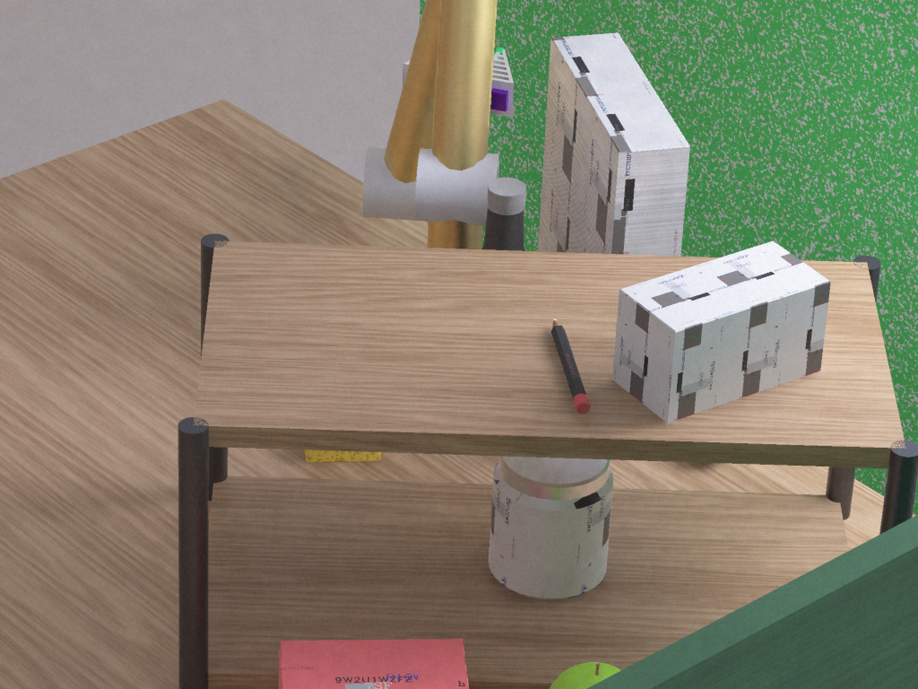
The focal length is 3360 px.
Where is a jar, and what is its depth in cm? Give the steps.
Pixel: (550, 525)
Edge pixels: (490, 525), (609, 531)
Size in the image = sqrt((609 - 490)^2 + (531 - 525)^2) = 119 px
Real size: about 8.9 cm
Depth = focal length * real size / size in the image = 3360 * 8.9 / 119 = 251.3 cm
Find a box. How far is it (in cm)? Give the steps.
Pixel: (720, 331)
Edge pixels: (613, 365), (828, 297)
Size in the image = sqrt((828 - 613)^2 + (365 - 297)^2) = 225 px
Real size: about 16.0 cm
Depth = focal length * real size / size in the image = 3360 * 16.0 / 225 = 238.9 cm
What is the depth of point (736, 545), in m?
2.596
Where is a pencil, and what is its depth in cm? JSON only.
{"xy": [570, 368], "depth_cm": 238.5}
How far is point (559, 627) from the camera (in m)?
2.497
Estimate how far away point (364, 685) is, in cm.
233.2
